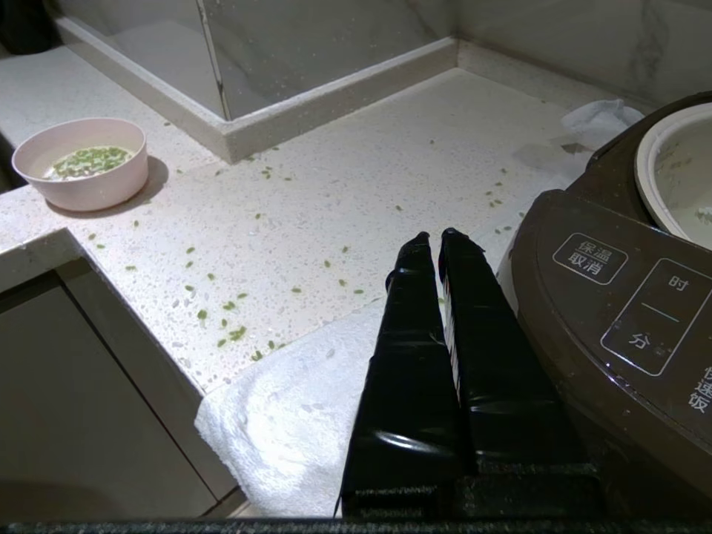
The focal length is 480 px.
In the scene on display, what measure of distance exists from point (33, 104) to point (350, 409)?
64.1 cm

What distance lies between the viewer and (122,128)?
0.551 m

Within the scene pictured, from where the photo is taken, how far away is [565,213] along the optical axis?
0.587 feet

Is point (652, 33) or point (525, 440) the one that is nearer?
point (525, 440)

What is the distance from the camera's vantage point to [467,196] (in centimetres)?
50.9

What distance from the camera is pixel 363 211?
1.637 ft

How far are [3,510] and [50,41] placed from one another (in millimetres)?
686

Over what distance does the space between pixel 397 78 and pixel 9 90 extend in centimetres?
53.9

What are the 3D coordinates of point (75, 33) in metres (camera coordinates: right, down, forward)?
(-0.419, -0.352, 0.765)

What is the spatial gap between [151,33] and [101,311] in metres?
0.329

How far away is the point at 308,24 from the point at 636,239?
0.503m

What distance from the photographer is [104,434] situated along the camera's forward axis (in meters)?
0.704

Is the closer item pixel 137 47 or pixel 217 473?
pixel 137 47

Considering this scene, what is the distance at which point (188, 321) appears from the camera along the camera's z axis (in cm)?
40.5

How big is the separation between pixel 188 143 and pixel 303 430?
16.37 inches

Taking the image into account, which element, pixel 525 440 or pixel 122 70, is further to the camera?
pixel 122 70

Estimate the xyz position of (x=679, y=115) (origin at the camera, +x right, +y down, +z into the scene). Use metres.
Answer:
(0.205, -0.096, 0.284)

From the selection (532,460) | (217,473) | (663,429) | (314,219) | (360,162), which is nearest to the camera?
(532,460)

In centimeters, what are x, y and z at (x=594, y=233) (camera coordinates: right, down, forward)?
(8.8, -1.2, 16.9)

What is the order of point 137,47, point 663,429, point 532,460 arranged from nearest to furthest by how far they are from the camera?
point 532,460, point 663,429, point 137,47

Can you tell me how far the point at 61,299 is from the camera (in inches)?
21.65

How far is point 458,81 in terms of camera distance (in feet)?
2.336

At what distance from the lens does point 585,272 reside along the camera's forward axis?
0.518ft
